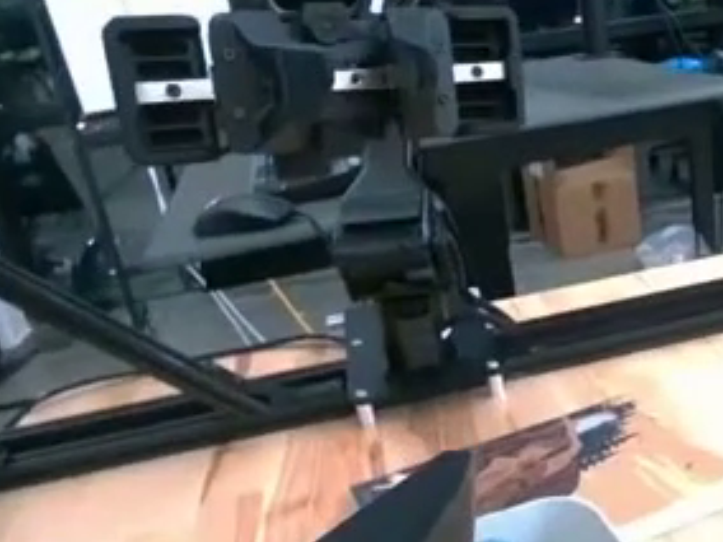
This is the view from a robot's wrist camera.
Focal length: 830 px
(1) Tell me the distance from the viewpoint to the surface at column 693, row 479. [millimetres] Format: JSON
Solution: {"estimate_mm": 465}
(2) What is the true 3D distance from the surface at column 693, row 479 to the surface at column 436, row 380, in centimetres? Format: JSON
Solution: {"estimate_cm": 25.4}
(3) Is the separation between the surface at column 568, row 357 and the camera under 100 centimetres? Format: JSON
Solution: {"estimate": true}
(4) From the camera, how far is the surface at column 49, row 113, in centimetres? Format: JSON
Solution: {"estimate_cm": 350.0}
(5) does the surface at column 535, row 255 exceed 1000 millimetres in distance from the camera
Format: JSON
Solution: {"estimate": true}
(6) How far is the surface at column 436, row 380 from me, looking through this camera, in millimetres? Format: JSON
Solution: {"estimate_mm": 676}
